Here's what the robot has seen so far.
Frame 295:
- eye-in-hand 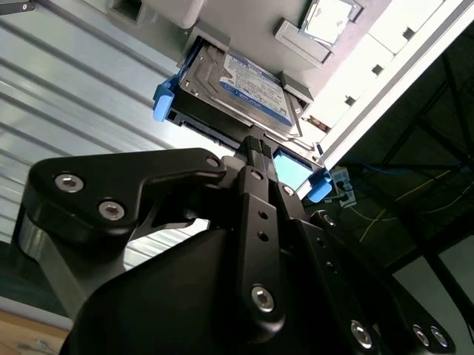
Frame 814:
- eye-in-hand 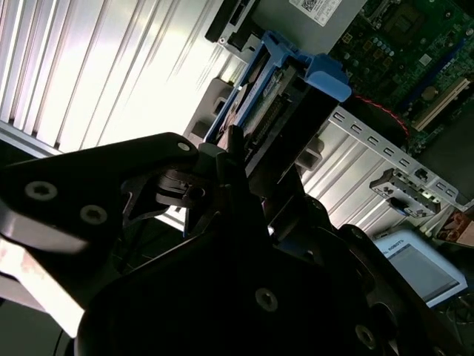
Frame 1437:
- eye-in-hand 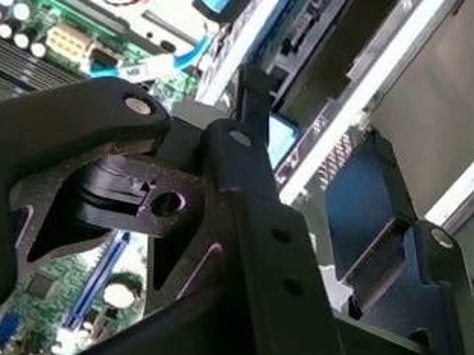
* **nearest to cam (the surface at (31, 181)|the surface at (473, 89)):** The surface at (31, 181)
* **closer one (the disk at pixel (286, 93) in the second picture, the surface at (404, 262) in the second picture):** The disk at pixel (286, 93) in the second picture
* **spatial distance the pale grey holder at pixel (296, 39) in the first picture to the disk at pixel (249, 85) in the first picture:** 8.8 cm
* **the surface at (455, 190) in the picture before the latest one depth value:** 31.1 cm
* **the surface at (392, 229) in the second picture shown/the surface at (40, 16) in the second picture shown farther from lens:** The surface at (392, 229) in the second picture shown
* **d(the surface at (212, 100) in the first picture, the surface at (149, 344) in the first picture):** 13.6 cm
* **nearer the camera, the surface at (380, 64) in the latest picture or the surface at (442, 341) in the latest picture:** The surface at (442, 341) in the latest picture
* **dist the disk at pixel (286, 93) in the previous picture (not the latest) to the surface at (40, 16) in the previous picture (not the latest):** 44.3 cm
